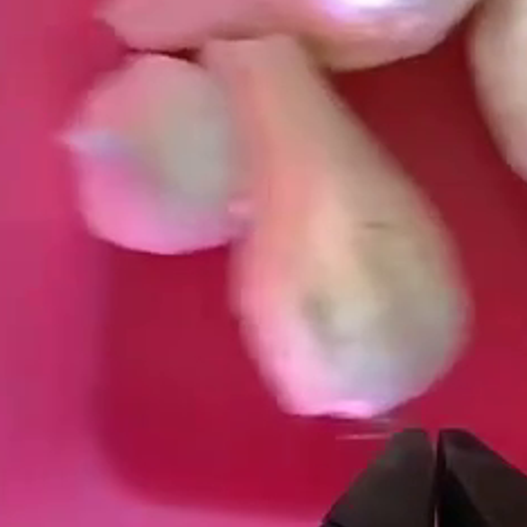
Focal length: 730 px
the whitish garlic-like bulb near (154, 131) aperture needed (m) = 0.028
